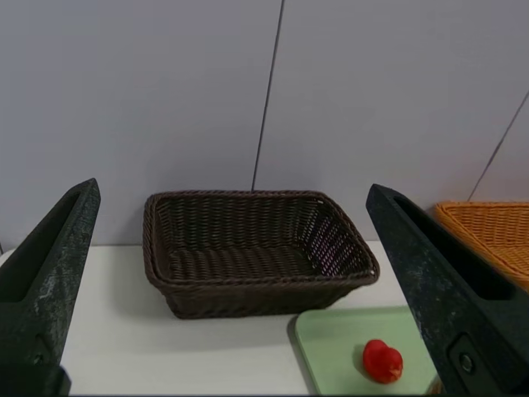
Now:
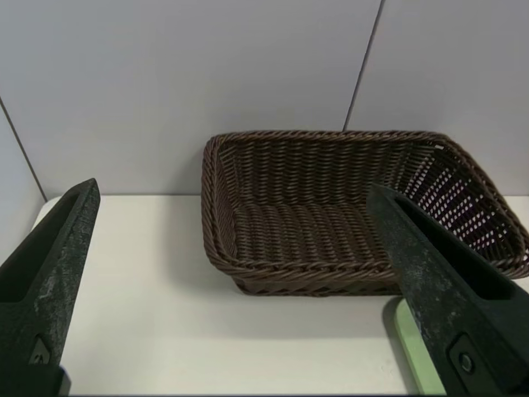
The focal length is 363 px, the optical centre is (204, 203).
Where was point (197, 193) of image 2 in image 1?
[139, 242]
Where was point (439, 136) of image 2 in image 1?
[319, 193]
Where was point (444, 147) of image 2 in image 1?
[324, 202]
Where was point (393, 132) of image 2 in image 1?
[287, 191]
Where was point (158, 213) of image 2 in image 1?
[105, 260]
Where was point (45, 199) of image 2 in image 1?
[1, 251]
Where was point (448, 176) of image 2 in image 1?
[328, 222]
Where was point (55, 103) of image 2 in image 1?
[23, 166]
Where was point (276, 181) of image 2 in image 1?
[203, 230]
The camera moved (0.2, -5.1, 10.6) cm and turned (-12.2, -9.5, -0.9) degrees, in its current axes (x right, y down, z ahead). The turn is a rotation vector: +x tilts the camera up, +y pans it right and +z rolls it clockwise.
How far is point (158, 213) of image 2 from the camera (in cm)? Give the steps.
Match in image 1: (105, 260)
Lens distortion: small
With the camera's turn undone = (105, 260) rotated by (12.2, 9.5, 0.9) degrees = (168, 180)
Parallax in y = 180 - 213 = -33 px
Pixels from centre = 180 - 203 = -23 px
Depth = (focal length * move down - pixels from centre * move ahead) / parallax = (363 * (-5.1) - (-23) * 10.6) / (-33) = (-1851.3 - (-243.8)) / (-33) = -1607.5 / (-33) = 48.7 cm
